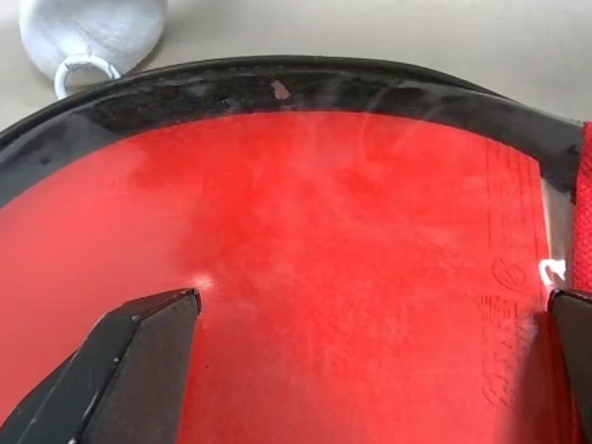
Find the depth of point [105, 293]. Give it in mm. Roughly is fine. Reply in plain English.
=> Point [105, 293] sits about 118 millimeters away.
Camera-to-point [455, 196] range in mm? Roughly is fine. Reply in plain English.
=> About 120 millimeters.
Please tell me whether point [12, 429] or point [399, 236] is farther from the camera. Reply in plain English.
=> Farther: point [399, 236]
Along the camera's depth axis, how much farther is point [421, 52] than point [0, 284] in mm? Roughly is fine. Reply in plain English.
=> Point [421, 52] sits 67 millimeters further back.
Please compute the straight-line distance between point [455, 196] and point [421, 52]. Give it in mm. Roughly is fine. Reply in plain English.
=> About 88 millimeters.
